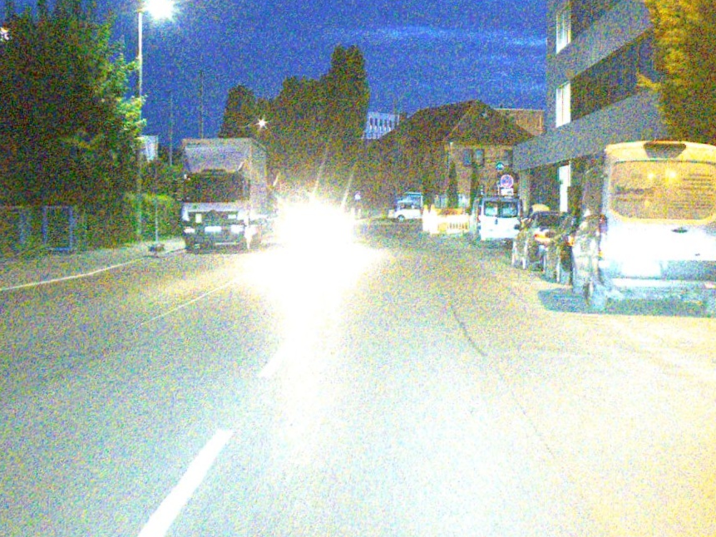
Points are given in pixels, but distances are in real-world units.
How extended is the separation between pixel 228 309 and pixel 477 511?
13.2 m

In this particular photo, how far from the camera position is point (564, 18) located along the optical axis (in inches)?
2474

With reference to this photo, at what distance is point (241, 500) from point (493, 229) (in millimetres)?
45574

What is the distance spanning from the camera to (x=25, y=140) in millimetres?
49867

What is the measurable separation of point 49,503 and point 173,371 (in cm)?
553

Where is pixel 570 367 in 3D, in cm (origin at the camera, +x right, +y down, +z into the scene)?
(205, 91, 1290)

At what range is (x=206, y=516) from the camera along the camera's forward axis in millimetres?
6799

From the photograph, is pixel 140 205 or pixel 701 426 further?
pixel 140 205

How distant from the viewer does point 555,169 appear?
6610 centimetres

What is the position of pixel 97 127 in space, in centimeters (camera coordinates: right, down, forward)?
(-963, -500, 5023)

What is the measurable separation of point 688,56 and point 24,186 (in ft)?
87.4

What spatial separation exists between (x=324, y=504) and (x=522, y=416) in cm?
322

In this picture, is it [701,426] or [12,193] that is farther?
[12,193]

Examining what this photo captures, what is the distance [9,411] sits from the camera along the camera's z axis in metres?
10.2

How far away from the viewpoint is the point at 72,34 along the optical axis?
4936 cm

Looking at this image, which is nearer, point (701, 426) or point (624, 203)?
point (701, 426)

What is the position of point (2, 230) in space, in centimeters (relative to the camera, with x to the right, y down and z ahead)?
(-1225, -127, 4721)

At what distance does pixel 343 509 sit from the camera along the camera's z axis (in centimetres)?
700

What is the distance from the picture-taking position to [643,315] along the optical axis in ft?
64.3

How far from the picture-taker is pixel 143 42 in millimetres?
55311

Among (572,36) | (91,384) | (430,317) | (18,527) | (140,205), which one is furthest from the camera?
(572,36)

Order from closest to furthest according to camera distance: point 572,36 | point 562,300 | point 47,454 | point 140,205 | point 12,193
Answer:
point 47,454
point 562,300
point 12,193
point 140,205
point 572,36

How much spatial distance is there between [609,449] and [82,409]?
4142mm
